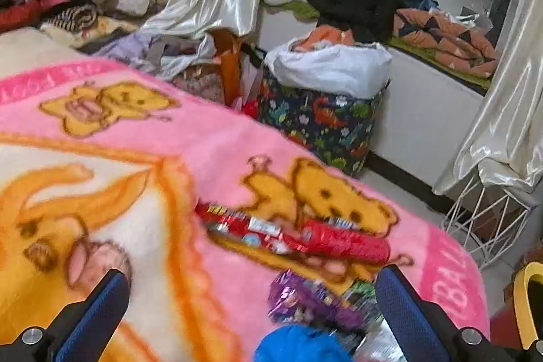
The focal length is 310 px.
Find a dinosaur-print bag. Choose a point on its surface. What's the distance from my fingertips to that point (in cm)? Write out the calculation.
Where the fingertips would meet: at (247, 269), depth ≈ 13.1 cm
Dinosaur-print bag: at (335, 126), depth ≈ 108.9 cm
Ahead = object depth - fingertip depth = 108.9 - 13.1 = 95.8 cm
Right of the fingertips ≈ 32.5 cm
Down from the fingertips ≈ -27.2 cm
Straight-line distance = √(ahead² + right² + down²) = √(95.8² + 32.5² + (-27.2)²) = 104.8 cm
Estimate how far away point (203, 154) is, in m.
0.333
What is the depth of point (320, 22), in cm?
133.5
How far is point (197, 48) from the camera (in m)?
1.240
